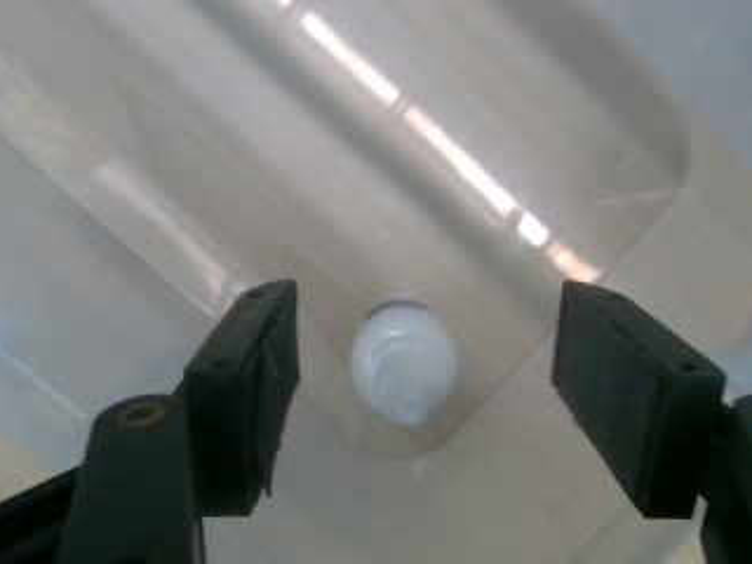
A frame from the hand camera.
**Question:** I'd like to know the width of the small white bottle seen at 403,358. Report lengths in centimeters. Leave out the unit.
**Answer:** 3.2

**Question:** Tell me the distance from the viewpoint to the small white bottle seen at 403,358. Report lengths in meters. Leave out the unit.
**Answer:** 0.141

